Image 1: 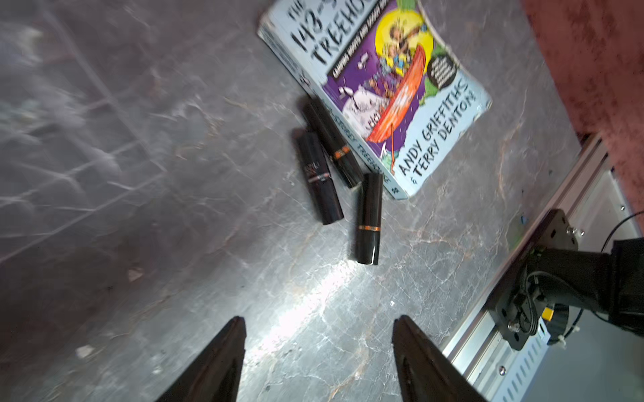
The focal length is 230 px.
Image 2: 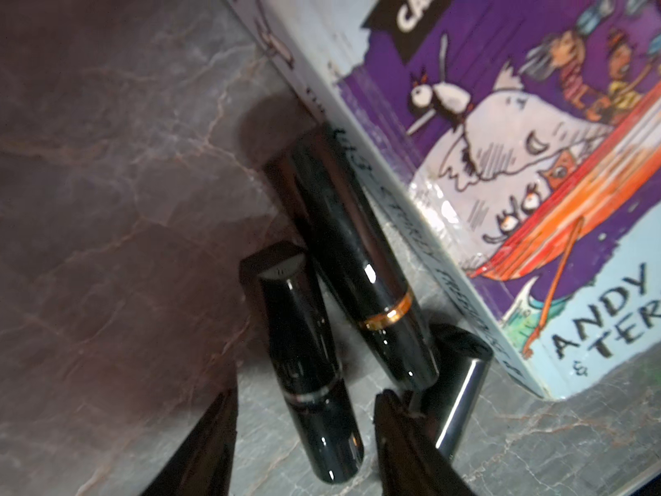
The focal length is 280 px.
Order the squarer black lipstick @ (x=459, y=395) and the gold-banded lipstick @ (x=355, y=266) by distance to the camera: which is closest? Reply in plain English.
Should be the gold-banded lipstick.
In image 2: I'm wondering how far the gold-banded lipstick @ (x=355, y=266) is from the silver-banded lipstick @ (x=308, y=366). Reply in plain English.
That's roughly 2.8 cm.
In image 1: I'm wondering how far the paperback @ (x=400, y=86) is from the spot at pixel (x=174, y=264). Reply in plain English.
Around 23.7 cm.
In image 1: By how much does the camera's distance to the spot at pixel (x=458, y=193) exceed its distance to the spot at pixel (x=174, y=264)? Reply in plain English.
Just about 10.9 cm.
